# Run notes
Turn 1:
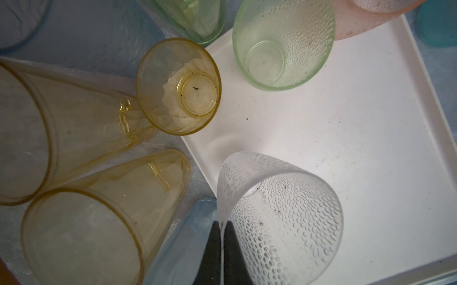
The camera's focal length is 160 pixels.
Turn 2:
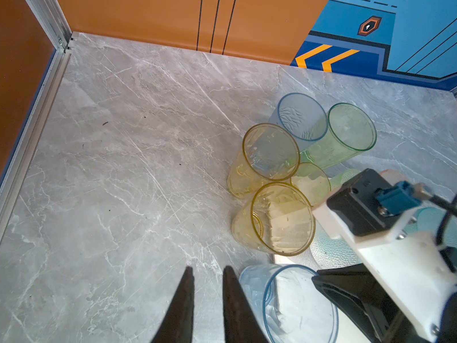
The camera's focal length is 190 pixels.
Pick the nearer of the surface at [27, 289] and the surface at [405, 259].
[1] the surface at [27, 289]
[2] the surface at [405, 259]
[2]
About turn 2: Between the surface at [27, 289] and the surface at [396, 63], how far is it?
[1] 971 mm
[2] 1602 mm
[1]
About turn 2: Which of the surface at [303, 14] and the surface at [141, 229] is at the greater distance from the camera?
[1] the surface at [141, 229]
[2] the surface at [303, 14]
[2]
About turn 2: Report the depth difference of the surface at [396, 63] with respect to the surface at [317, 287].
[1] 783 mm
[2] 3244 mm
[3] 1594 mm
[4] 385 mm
[4]
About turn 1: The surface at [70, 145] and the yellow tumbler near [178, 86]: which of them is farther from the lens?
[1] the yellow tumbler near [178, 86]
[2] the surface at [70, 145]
[1]
